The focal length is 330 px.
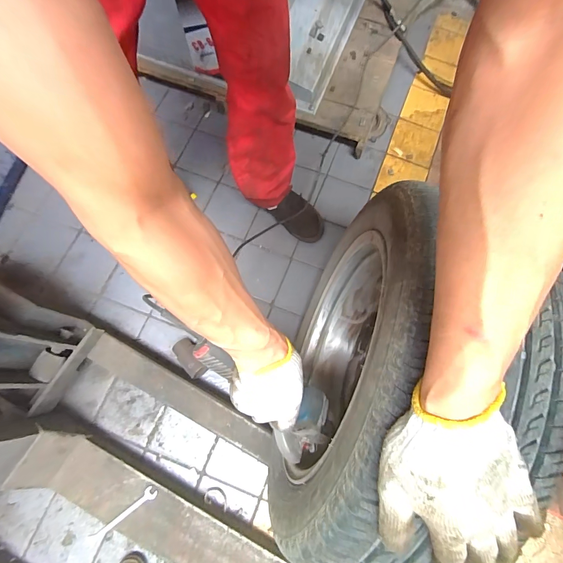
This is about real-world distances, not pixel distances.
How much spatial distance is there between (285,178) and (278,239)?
180mm

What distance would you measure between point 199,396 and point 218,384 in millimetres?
90

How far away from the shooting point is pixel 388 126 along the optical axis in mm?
1141

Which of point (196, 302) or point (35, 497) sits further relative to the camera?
point (35, 497)

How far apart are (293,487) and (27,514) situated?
0.742 metres

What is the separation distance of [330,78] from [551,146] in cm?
108.8

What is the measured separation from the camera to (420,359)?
28.8 cm

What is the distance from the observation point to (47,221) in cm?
103.8

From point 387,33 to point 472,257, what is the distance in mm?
1263

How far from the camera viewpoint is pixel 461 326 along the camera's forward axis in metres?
0.212

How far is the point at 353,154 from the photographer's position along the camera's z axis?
1100 millimetres

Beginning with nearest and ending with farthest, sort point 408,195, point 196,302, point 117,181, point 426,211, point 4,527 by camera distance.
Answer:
point 117,181, point 196,302, point 426,211, point 408,195, point 4,527

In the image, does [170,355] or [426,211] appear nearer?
[426,211]

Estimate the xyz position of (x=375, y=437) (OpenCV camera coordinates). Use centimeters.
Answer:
(8.6, 14.3, 29.5)

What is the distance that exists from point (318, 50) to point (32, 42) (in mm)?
1095

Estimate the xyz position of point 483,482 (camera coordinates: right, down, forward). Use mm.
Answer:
(148, 147, 232)

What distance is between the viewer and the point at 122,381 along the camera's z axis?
2.912 feet

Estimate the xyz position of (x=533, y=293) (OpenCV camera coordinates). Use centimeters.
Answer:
(15.0, 0.8, 19.1)

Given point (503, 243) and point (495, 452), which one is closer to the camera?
point (503, 243)

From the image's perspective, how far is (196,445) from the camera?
838 mm

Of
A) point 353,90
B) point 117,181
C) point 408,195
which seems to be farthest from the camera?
point 353,90

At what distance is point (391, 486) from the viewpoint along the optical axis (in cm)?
25.4

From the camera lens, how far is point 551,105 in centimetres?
16.0
